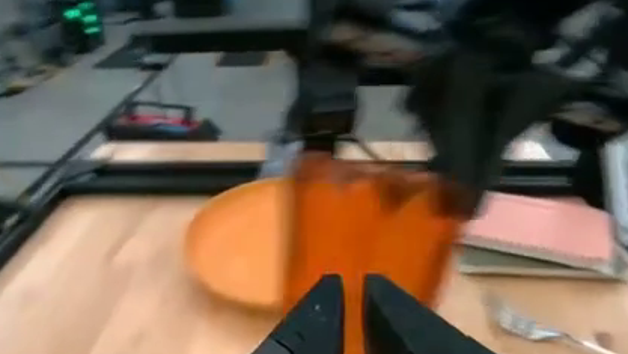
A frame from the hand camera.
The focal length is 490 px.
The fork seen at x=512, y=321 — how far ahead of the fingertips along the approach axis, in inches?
12.2 inches
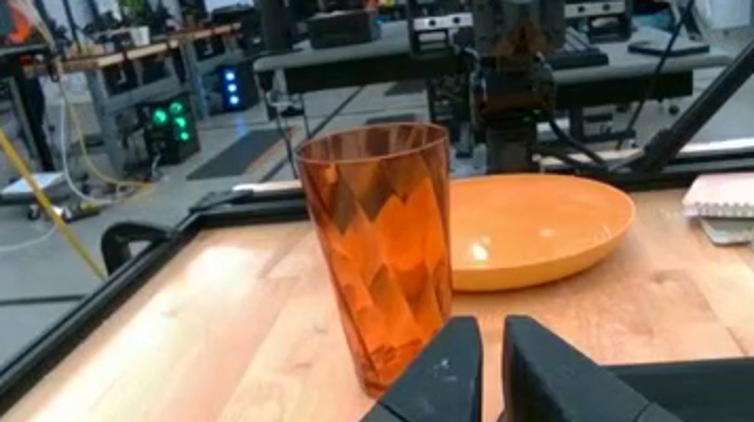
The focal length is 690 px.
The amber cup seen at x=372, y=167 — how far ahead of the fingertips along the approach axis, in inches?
9.8 inches
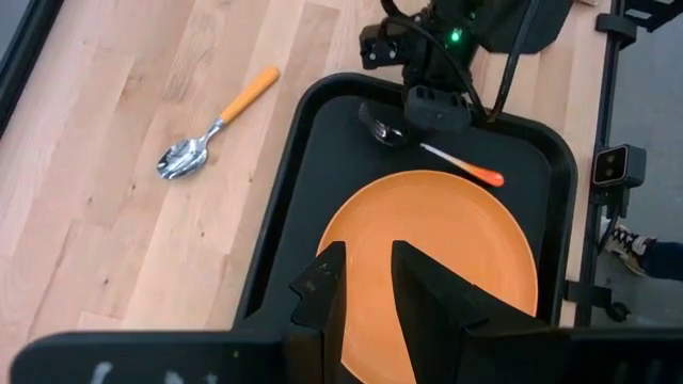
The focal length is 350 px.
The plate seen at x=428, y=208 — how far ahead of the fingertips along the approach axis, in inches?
11.4 inches
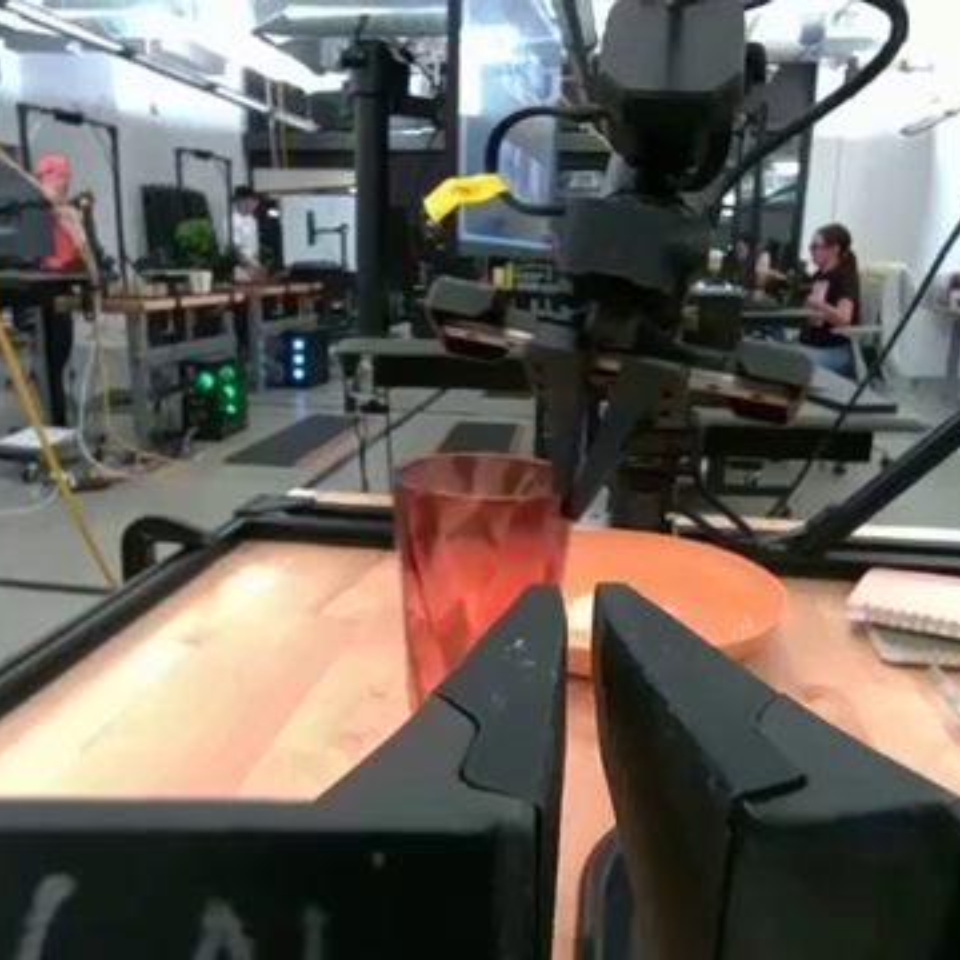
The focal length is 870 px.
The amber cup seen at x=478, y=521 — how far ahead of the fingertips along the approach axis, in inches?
9.9 inches
